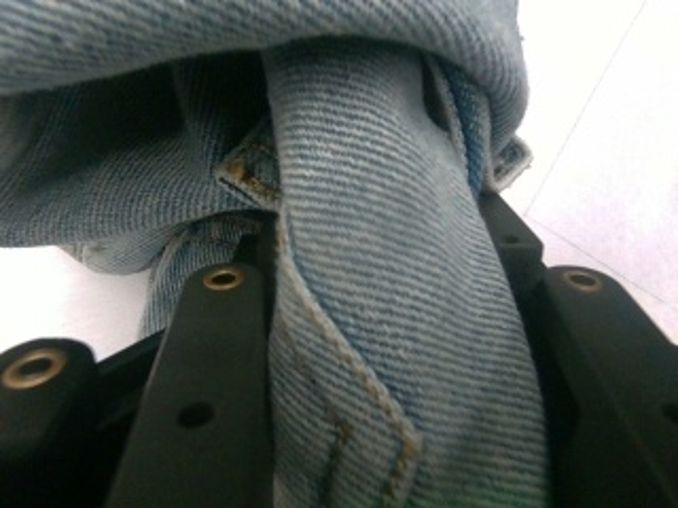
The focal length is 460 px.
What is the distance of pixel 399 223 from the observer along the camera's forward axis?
0.219 feet

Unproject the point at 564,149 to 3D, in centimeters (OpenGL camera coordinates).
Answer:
(10.4, 4.8, -20.9)

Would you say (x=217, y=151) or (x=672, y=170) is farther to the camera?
(x=672, y=170)

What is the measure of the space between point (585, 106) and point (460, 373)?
0.199 m

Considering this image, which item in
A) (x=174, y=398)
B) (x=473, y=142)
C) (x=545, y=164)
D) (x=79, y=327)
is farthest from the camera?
(x=545, y=164)

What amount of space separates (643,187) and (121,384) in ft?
0.740

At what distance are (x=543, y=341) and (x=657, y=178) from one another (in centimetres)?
18.3

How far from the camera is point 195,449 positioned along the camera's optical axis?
0.167 ft

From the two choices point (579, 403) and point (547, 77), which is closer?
point (579, 403)

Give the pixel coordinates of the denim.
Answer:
(162, 64)

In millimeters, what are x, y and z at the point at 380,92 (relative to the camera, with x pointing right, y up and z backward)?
(6, 24, -69)

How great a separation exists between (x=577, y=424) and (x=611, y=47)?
0.754ft

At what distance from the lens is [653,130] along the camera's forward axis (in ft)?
0.704

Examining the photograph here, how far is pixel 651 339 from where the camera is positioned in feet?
0.215

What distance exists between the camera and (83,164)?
9.4 cm

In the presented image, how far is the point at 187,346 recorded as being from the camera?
0.065 metres

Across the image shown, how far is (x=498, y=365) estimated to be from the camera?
70 mm

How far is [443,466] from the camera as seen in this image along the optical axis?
0.212 feet
